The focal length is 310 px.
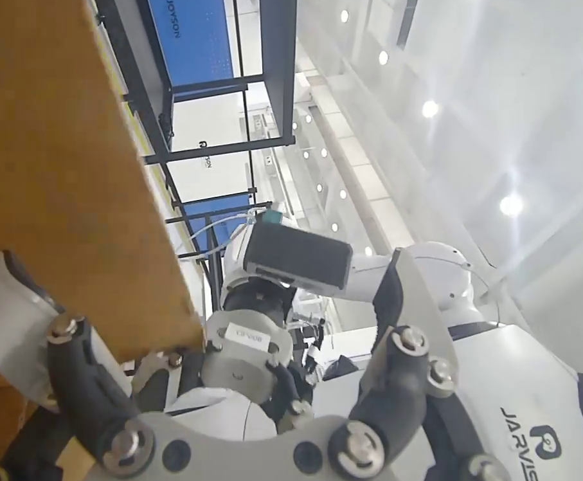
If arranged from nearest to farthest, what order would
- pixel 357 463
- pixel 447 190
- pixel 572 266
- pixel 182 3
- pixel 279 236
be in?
pixel 357 463, pixel 279 236, pixel 182 3, pixel 572 266, pixel 447 190

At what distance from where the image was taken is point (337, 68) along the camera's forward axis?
696.4 centimetres

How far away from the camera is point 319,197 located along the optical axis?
22.084 feet

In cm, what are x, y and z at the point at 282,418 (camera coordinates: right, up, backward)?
(-0.6, -12.2, -21.0)

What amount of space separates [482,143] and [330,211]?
2.82m

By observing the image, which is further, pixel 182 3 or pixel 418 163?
pixel 418 163

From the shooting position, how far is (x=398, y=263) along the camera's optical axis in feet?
0.39

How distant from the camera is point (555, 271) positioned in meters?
4.30

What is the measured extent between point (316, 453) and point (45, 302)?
0.256 feet

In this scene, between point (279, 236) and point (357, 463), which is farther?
point (279, 236)

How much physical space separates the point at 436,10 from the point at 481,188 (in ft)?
9.45

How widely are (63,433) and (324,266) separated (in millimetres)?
150

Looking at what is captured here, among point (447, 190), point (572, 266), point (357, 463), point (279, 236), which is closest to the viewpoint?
point (357, 463)

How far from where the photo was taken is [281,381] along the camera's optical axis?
0.712ft

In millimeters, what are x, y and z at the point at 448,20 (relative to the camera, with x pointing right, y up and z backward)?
(2392, 3331, -4813)

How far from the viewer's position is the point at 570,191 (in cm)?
404.1

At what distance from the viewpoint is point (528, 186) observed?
4483mm

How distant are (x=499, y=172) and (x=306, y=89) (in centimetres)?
415.9

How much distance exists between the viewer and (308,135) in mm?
6900

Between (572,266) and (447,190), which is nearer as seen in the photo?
(572,266)

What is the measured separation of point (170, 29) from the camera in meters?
2.24

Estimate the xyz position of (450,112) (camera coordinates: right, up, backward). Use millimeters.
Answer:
(2517, 2041, -5186)

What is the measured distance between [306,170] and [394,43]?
2.77 m
